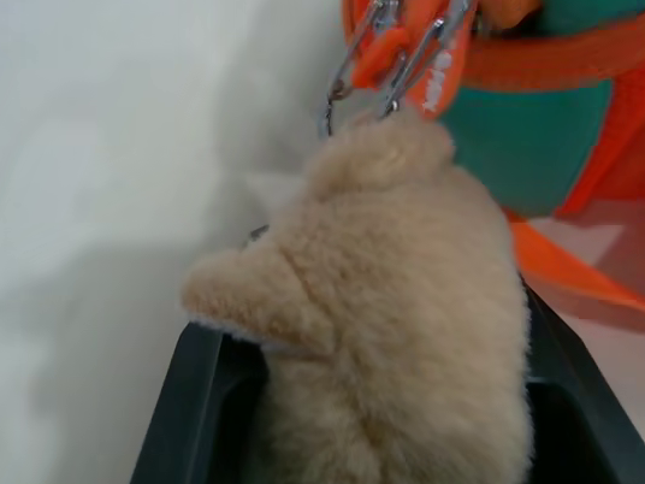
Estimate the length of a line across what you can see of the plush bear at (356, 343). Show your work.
True span ~ 3.8 cm
Endpoints: (266, 387), (515, 268)
Apparent span = sqrt((515 - 266)**2 + (387 - 268)**2) = 276 px
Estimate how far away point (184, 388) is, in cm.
6.0
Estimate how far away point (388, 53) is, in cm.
7.7
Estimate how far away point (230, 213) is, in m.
0.193
